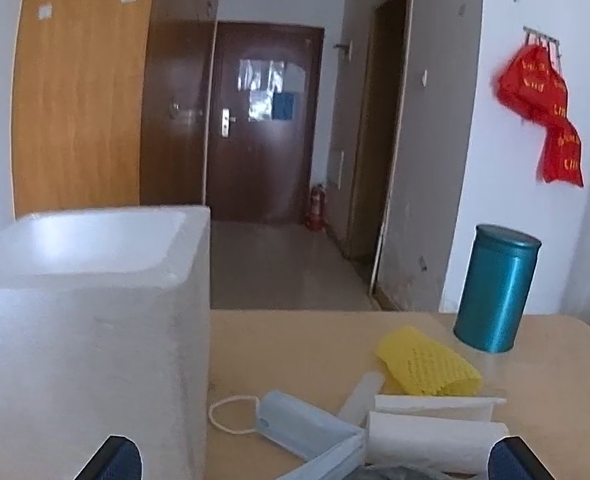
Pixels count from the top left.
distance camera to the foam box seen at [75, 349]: 0.180 meters.
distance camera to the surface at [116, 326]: 0.181 meters.
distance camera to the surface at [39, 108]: 1.369 meters.
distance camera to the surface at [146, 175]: 1.632 meters.
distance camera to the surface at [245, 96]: 3.792 meters.
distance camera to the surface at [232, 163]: 3.952 meters.
